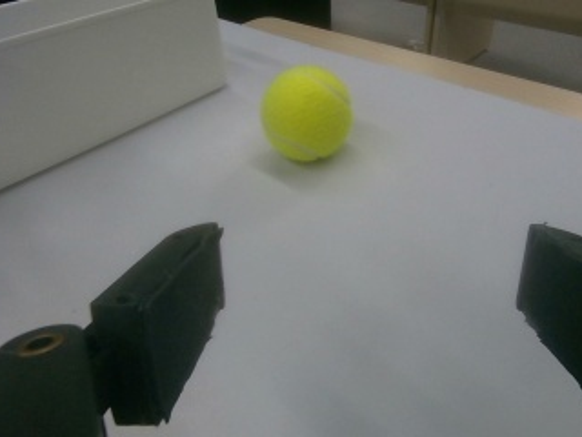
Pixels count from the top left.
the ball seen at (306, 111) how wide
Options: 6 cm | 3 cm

6 cm

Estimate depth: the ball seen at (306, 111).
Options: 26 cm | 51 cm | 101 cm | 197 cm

26 cm

